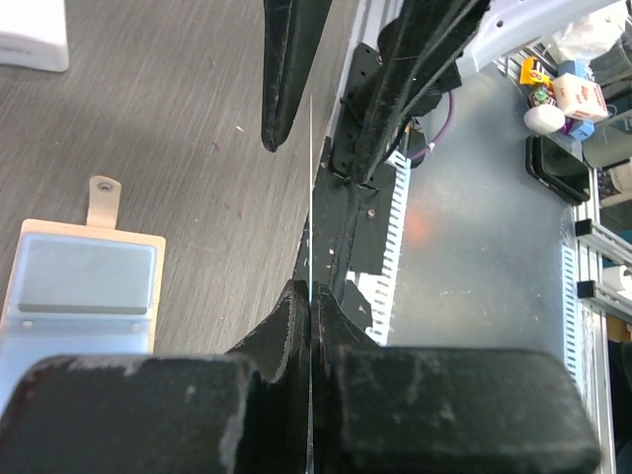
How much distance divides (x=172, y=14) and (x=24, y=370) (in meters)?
0.350

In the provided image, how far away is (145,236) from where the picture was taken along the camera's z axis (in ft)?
1.083

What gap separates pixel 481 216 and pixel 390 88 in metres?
0.501

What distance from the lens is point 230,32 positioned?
1.386 feet

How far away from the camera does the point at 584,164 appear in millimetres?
713

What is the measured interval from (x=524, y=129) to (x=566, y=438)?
2.506ft

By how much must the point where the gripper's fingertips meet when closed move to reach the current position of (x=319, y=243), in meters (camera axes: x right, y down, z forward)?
(0.006, -0.014, 0.269)

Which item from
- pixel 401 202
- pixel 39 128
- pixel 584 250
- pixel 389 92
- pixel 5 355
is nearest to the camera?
pixel 389 92

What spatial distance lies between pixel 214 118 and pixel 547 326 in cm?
55.3

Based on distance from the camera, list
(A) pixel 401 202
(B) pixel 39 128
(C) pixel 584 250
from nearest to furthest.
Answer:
(B) pixel 39 128
(A) pixel 401 202
(C) pixel 584 250

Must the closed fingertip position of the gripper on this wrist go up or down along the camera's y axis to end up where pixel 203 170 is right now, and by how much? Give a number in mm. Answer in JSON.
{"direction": "up", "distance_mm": 84}

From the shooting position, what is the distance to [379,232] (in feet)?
1.513

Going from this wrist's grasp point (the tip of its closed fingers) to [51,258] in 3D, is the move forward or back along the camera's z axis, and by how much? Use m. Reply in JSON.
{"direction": "forward", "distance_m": 0.143}

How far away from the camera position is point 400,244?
473 millimetres

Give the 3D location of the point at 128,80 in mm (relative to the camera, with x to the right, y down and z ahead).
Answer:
(-174, -147, 355)

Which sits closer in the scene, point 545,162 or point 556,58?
point 545,162

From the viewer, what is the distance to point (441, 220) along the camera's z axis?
52.0cm

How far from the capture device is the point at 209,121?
0.387m

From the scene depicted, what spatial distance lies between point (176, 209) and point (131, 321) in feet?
0.340

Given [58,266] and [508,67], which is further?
[508,67]

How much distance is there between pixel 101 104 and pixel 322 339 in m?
0.347

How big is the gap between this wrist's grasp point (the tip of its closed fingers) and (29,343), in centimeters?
24.8

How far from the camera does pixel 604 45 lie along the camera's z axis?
0.723 metres

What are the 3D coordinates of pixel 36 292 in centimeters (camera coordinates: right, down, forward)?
(-20.8, 4.0, 28.4)

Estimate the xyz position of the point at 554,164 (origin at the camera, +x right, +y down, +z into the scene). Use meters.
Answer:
(0.407, -0.128, 0.658)

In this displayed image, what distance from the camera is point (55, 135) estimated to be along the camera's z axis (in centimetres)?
31.6

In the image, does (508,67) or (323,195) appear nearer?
(323,195)
